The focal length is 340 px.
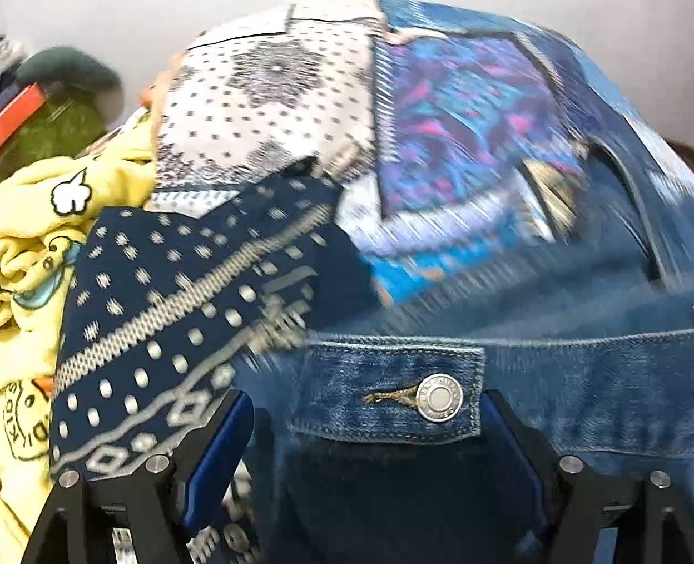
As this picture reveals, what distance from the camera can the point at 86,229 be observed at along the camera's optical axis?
9.09 inches

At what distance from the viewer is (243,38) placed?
31.9 centimetres

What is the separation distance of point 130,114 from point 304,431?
159.2 centimetres

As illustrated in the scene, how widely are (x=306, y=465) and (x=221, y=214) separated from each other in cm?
21.0

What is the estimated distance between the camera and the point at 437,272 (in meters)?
0.21

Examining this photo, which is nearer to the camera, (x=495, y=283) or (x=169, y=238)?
(x=495, y=283)

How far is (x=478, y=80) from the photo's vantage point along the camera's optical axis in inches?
11.91

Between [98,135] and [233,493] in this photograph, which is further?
[98,135]

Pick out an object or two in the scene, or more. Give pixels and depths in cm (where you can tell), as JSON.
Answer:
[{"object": "waistband button", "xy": [440, 399]}, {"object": "yellow garment", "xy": [12, 257]}, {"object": "denim jeans", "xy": [613, 391], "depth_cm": 11.0}, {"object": "patchwork bedspread", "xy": [447, 113], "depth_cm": 29.3}]

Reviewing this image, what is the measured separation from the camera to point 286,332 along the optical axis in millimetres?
166

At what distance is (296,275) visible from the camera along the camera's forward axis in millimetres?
200

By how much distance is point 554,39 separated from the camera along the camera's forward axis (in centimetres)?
35.1

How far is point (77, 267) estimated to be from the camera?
195mm

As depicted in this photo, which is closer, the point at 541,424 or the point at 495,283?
the point at 541,424

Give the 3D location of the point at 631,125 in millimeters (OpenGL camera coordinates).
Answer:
(421, 248, -339)

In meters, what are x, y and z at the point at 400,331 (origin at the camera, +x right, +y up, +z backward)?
(0.024, -0.022, -0.150)

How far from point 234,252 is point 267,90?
203mm

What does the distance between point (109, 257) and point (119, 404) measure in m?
0.11
